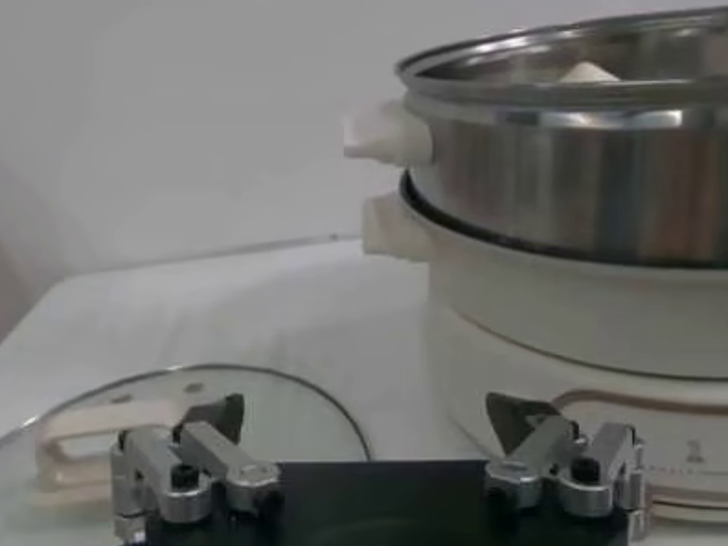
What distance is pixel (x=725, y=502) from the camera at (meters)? Roughly 0.289 m.
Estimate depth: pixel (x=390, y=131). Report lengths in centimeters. Somewhere near 31.2 cm.
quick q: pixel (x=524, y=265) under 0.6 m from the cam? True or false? True.
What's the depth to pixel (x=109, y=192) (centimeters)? Approximately 65.5 cm.
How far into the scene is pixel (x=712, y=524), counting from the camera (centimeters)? 30.7 cm or so.
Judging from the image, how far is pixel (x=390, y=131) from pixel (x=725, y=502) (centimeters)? 23.8 cm or so.
